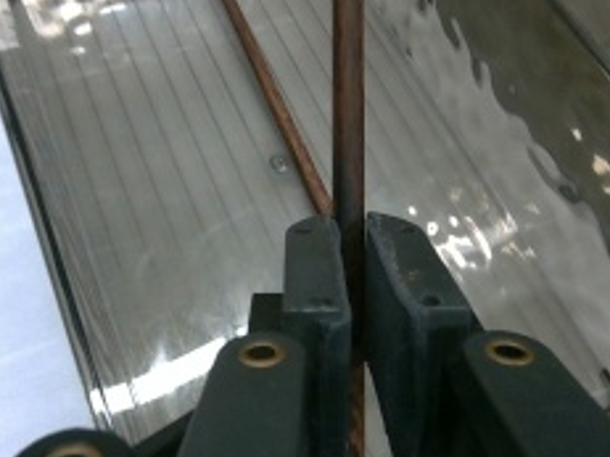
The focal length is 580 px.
**does the spot at (524, 22) exceed 0.3 m in distance from the camera**
No

**From this vantage point, how far off is the spot at (88, 27), in metres? Number only.**
0.235

**I want to know how far the thin brown chopstick at (349, 64) is from the camera. Use metres. Number only.**
0.088

**How far away does the spot at (439, 46) sit from the point where this was shot, in metres? Number only.**
0.229

**Depth reading at the spot at (505, 178), in metres? Number only.**
0.219

**depth of the spot at (474, 46)
Use metres. Number only.**
0.207

